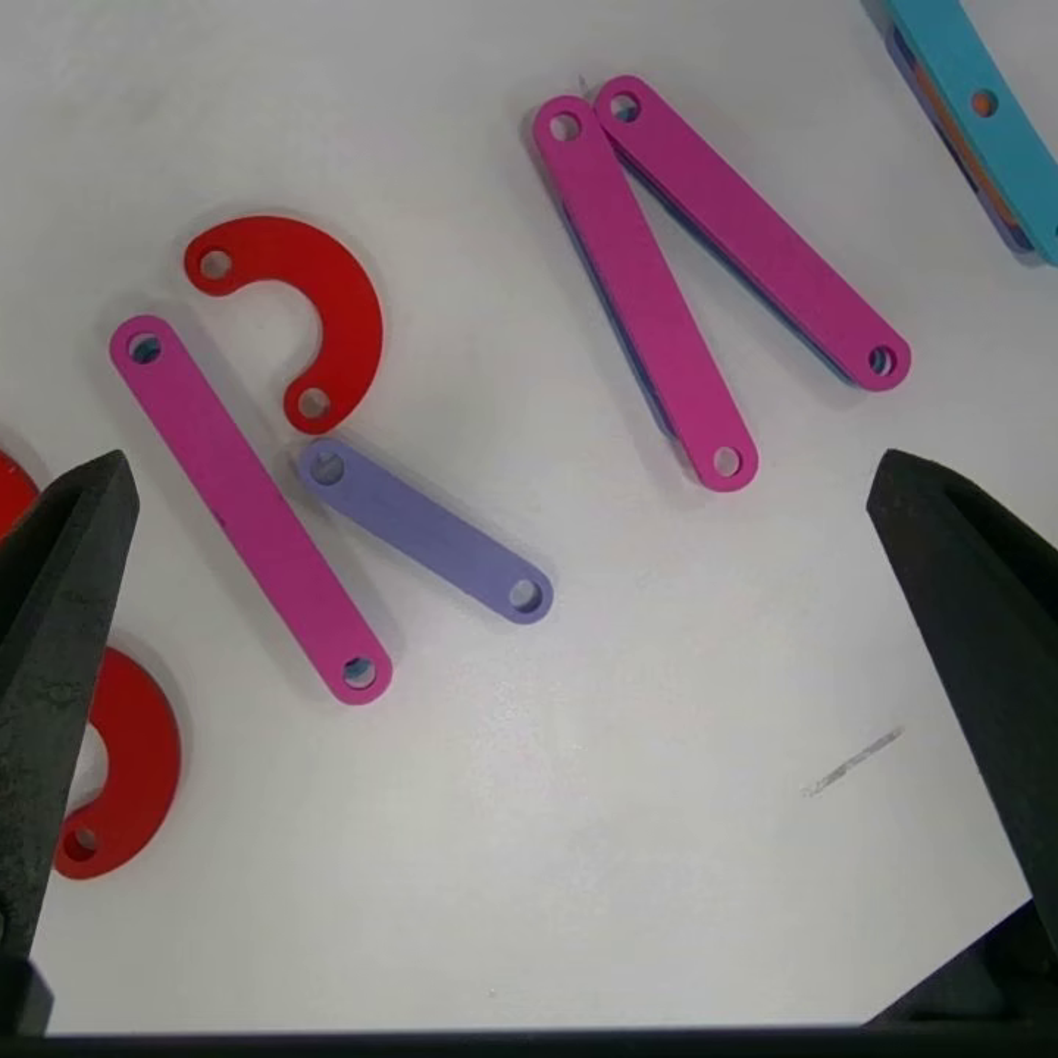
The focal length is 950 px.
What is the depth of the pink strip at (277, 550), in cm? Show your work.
Real size ≈ 13.1 cm
Edges: (126, 321), (374, 696)
Size in the image = √((374 - 126)² + (696 - 321)²) = 450 px
Distance from the camera = focal length × real size / size in the image = 950 × 13.1 / 450 = 27.7 cm
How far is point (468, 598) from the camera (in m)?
0.293
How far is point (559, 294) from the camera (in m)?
0.296
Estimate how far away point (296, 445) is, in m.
0.288
